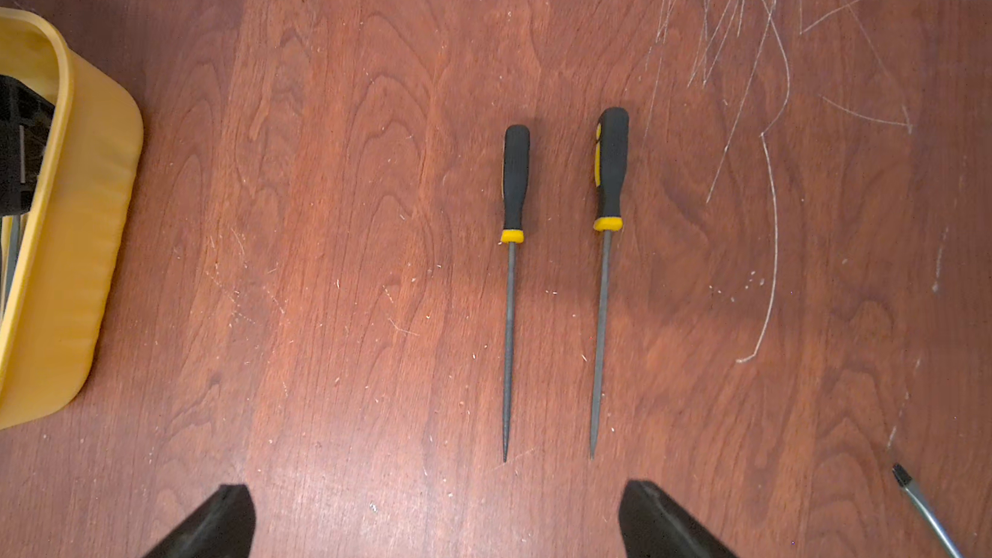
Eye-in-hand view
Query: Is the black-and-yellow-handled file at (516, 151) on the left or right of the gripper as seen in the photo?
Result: right
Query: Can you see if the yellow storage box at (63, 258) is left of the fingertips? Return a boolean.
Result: true
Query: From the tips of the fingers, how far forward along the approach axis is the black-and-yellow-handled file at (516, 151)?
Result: 16 cm
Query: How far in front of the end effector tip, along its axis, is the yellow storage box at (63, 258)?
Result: 16 cm
